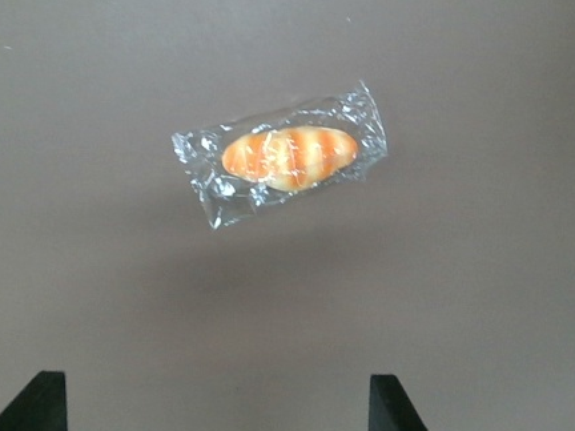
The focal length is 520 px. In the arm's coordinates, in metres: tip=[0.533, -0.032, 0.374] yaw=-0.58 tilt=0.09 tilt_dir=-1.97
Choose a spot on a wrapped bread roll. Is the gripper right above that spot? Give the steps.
Wrapped bread roll: pixel (284, 157)
Going straight down, the gripper lands at: (232, 152)
Gap right in the image ≈ 0.050 m
Gap up in the image ≈ -0.002 m
Image right, in the arm's axes = (cos(yaw), sin(yaw)) = (cos(-0.58), sin(-0.58)) = (0.836, -0.548)
Image up, in the arm's axes = (-sin(yaw), cos(yaw)) = (0.548, 0.836)
Move = gap right · image right + gap up · image up = 0.050 · (0.836, -0.548) + (-0.002) · (0.548, 0.836) = (0.041, -0.029) m
Goal = tip + move = (0.533, -0.032) + (0.041, -0.029) = (0.574, -0.061) m
Length of the move = √(0.041² + (-0.029)²) = 0.050 m
Lined up (within 0.02 m)? 0.050 ≥ 0.02, so no
